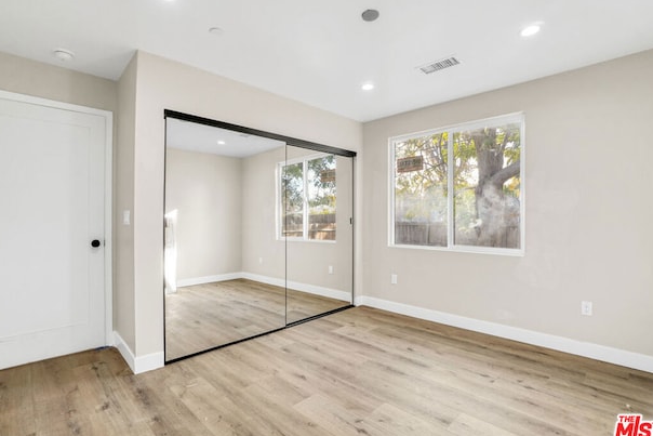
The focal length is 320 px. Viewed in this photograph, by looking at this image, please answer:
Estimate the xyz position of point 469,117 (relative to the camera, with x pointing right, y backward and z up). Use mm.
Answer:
(1630, -3719, 1147)

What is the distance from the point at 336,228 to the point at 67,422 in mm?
3227

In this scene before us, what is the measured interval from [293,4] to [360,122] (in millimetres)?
2697

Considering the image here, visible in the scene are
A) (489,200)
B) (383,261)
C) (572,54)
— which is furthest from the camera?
(383,261)

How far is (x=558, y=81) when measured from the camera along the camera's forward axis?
3.16 meters

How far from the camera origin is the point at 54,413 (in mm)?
2065

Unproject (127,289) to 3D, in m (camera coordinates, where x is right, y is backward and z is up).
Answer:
(-1.77, -2.82, -0.63)

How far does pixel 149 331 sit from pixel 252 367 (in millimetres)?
911

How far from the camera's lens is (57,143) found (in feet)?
9.54

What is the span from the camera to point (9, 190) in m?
2.68

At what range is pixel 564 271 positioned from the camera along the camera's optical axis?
3.10m

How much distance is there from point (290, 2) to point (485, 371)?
3.17 metres

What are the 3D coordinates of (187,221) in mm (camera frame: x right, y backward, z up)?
(-1326, -3041, -31)

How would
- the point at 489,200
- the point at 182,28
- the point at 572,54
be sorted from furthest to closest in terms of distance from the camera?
the point at 489,200 > the point at 572,54 > the point at 182,28

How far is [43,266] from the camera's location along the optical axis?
112 inches

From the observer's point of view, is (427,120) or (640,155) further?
(427,120)

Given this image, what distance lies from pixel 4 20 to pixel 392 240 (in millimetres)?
4248

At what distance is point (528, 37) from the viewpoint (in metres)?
2.54

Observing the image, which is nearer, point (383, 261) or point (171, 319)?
point (171, 319)

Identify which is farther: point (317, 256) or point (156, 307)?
point (317, 256)

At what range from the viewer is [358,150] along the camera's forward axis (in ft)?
15.5

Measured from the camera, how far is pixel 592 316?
2958 mm

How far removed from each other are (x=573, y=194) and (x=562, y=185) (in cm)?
12
